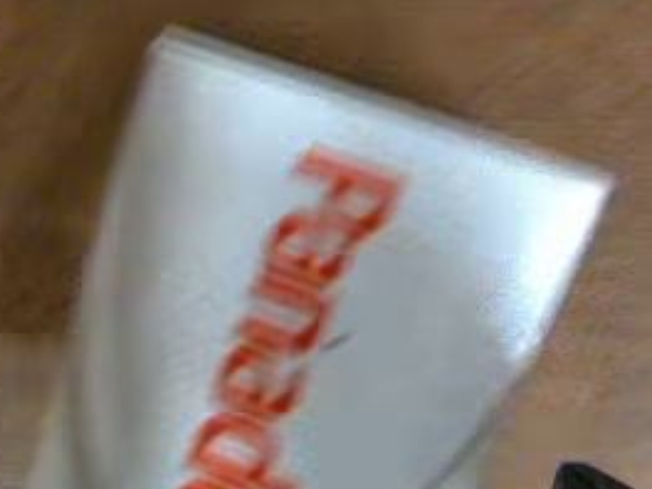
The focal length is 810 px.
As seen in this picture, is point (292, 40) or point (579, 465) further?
point (292, 40)

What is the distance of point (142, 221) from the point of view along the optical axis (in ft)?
0.361

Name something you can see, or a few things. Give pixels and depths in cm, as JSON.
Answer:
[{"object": "Panadol box", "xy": [309, 349], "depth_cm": 10.8}]

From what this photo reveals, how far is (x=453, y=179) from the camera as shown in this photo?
0.107 meters

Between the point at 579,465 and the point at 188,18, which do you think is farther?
the point at 188,18

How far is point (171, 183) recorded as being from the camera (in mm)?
109

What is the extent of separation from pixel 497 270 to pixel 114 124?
5.8cm

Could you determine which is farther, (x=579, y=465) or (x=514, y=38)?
(x=514, y=38)

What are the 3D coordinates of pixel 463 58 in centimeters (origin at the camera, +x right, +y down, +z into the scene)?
(1.9, -2.6, 11.8)

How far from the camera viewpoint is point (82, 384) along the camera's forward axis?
0.374ft

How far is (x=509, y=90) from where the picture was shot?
0.388ft

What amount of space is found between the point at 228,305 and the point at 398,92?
1.54 inches

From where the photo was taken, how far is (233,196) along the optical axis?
0.353ft

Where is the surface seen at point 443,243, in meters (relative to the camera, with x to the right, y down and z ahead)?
(0.014, 0.000, 0.108)

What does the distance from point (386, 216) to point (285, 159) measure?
0.049 feet

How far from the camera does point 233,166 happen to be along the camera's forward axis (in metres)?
0.107

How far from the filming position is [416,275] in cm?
10.8
